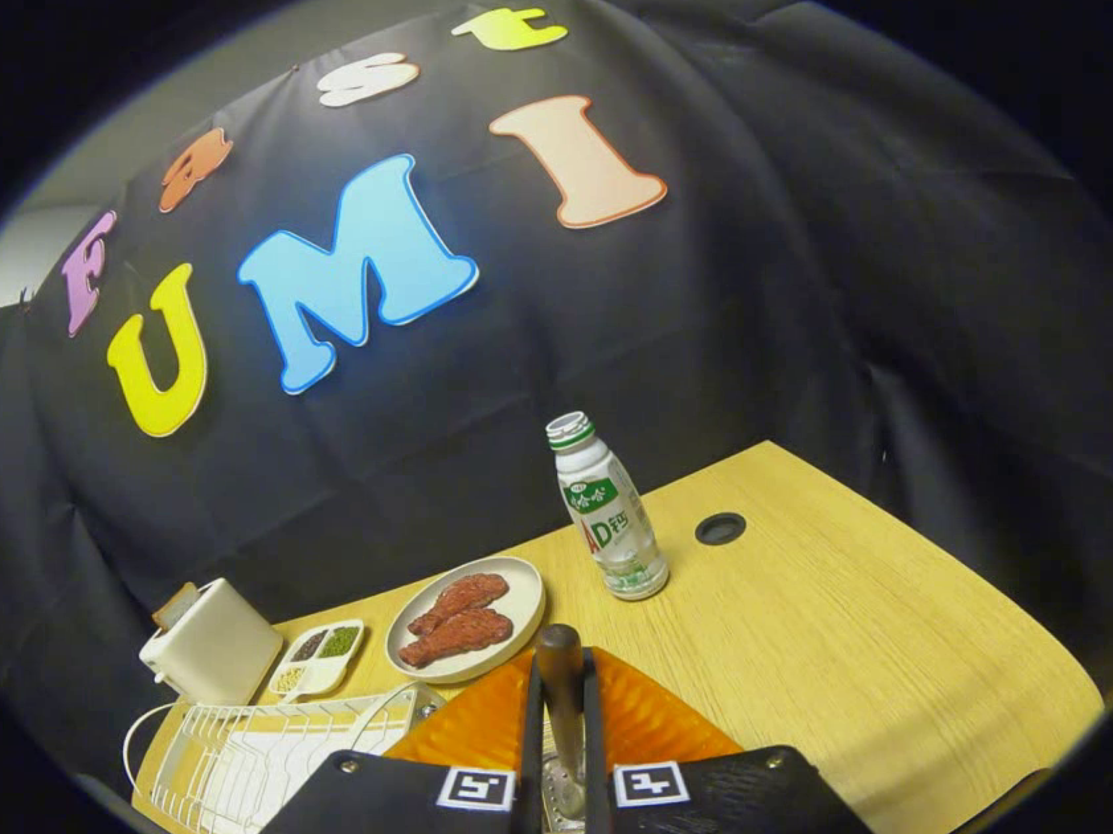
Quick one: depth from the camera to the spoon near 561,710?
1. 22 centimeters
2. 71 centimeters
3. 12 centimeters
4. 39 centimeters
3. 12 centimeters

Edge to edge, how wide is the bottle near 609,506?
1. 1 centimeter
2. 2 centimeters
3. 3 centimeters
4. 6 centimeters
4. 6 centimeters

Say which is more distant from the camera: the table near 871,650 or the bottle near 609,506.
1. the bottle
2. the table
1. the bottle

